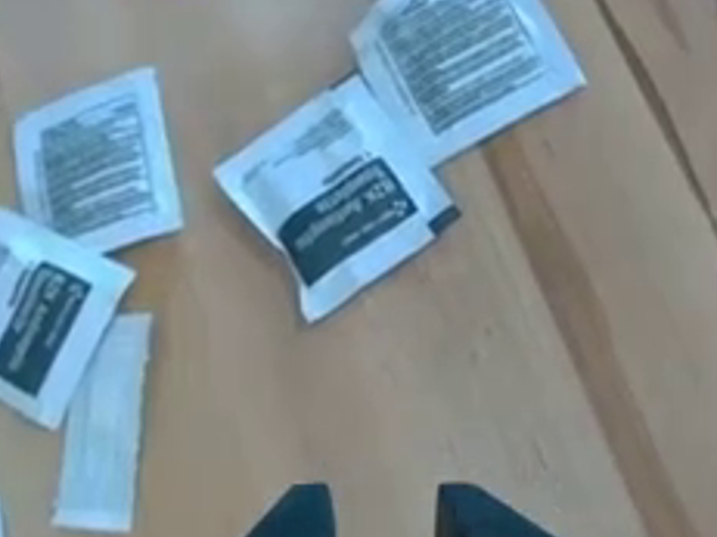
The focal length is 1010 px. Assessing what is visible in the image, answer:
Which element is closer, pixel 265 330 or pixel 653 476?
pixel 653 476

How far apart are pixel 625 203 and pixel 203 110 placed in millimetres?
125

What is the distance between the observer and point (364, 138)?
285 millimetres

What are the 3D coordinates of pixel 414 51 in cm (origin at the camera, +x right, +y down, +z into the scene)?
(1.5, -5.9, 28.8)

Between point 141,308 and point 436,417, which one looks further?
point 141,308

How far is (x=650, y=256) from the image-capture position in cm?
25.4

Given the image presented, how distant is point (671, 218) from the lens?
25.6 cm

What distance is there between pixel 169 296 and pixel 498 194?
9.6 centimetres

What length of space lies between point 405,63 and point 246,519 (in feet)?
0.433

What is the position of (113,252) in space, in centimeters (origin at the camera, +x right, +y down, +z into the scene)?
(-7.3, -0.4, 29.7)

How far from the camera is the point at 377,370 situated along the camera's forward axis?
0.862 feet

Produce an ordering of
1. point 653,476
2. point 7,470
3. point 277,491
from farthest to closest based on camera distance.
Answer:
point 7,470 > point 277,491 > point 653,476

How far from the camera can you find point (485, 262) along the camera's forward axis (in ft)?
0.870

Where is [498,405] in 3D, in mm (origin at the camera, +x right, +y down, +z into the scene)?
(34, 34, 251)

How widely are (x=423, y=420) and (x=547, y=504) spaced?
37 millimetres

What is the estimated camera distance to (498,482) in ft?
0.803

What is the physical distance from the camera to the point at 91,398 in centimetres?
28.2

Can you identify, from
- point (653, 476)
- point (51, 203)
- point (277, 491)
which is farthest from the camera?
point (51, 203)

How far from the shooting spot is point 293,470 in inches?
10.22

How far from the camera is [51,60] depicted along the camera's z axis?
328 millimetres

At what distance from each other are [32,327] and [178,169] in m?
0.063

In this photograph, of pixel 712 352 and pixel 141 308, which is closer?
pixel 712 352

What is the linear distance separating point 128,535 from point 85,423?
0.115 ft
